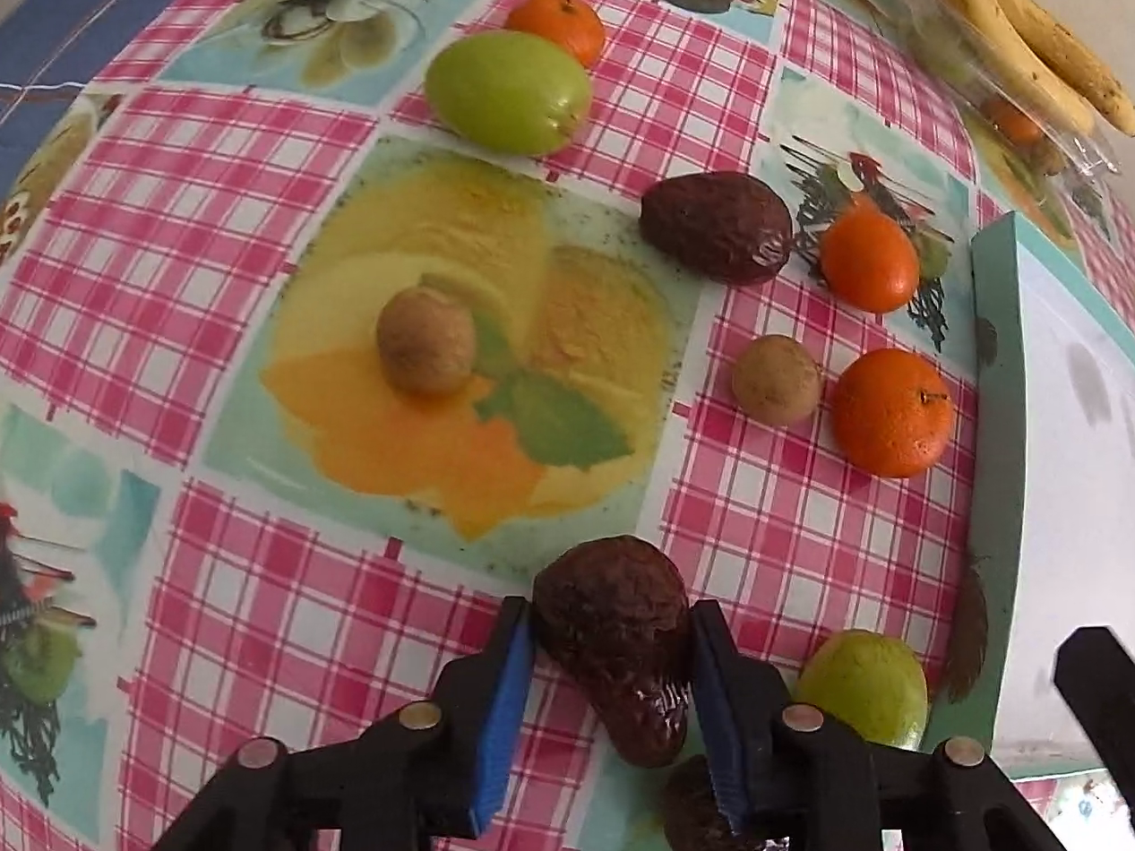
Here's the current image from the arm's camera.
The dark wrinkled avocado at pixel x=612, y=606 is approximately 2.8 cm in width.
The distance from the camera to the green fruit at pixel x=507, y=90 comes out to 12.2 cm.
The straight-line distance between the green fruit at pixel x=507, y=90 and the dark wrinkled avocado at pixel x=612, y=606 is 13.4 cm.
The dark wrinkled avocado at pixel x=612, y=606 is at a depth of 10.7 cm.
